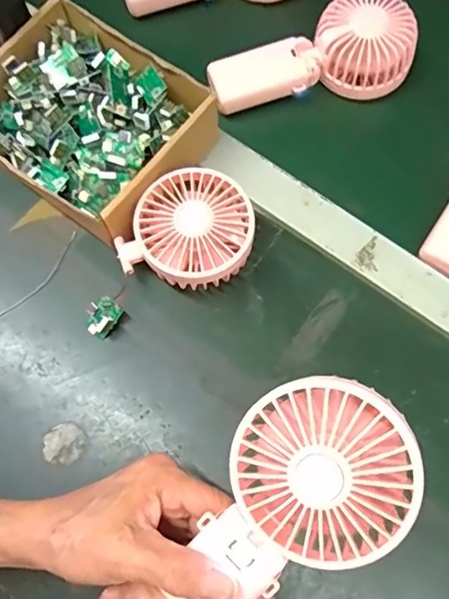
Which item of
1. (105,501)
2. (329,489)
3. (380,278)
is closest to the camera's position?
(329,489)

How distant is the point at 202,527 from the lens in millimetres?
268

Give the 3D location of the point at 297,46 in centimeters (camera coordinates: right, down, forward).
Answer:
(6.4, -21.7, 47.4)

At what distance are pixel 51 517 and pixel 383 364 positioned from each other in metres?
0.258

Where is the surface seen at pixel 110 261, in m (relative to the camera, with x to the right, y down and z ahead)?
(-0.092, -0.029, 0.427)

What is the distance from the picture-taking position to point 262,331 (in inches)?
16.03

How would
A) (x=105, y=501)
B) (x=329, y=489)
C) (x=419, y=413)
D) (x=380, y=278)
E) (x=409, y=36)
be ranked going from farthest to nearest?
(x=409, y=36) > (x=380, y=278) > (x=419, y=413) > (x=105, y=501) > (x=329, y=489)

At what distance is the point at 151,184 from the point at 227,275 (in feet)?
0.290

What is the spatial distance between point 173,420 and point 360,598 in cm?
18.3

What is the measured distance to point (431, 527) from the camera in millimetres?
350

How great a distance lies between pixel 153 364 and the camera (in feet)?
1.309

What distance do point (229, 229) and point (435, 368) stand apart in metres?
0.189

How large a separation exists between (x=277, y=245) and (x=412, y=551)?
0.832 ft

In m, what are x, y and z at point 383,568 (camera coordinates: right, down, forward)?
(0.114, 0.192, 0.345)

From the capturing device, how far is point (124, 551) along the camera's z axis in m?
0.247

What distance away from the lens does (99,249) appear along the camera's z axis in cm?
43.2

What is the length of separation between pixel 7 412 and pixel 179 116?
0.263m

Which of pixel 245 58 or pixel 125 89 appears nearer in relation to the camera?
pixel 125 89

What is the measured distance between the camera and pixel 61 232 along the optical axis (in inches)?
17.17

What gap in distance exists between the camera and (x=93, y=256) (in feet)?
1.413

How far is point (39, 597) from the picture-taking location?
13.31 inches

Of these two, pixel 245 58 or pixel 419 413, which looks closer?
pixel 419 413

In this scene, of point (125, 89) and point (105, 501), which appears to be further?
point (125, 89)
